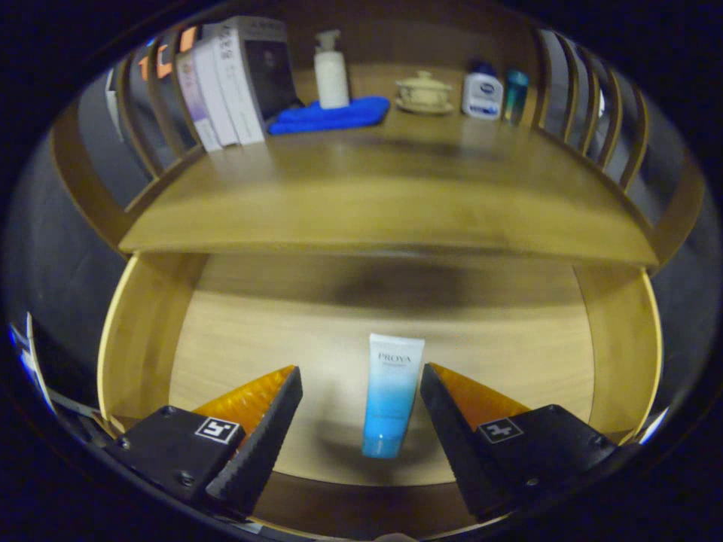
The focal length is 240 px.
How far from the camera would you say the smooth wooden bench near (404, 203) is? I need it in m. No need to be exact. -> It's roughly 0.14 meters from the lens.
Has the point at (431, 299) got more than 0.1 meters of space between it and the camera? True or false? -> True.
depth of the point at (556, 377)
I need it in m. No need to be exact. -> Approximately 0.15 meters.
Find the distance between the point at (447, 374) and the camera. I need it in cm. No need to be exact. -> 12 centimeters from the camera.
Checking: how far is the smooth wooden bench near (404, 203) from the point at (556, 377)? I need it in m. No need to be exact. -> approx 0.23 meters
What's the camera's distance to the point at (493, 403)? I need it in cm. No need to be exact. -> The point at (493, 403) sits about 8 centimeters away.
